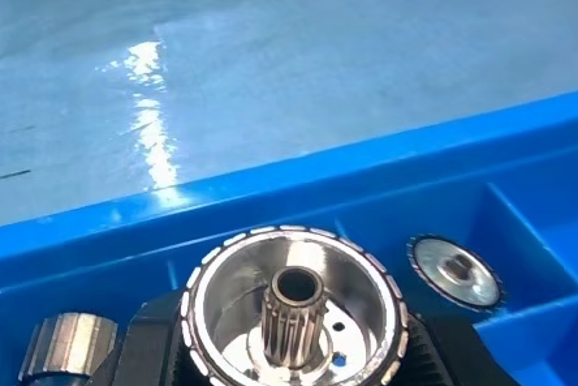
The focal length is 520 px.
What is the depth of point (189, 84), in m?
0.31
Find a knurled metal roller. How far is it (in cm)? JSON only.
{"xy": [292, 318], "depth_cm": 8.0}
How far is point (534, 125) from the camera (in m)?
0.16
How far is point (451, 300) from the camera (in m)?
0.15
